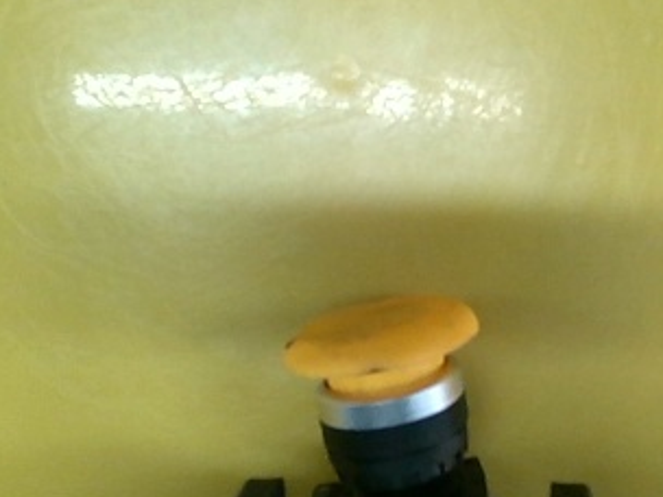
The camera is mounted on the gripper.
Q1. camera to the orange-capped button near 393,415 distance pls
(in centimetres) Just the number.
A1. 16.5

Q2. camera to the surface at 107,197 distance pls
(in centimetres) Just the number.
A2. 19.0

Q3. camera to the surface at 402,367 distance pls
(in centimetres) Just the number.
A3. 16.3

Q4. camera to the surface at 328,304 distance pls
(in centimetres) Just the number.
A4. 18.9

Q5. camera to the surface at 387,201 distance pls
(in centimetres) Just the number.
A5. 18.5

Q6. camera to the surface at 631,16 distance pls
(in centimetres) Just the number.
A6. 17.7

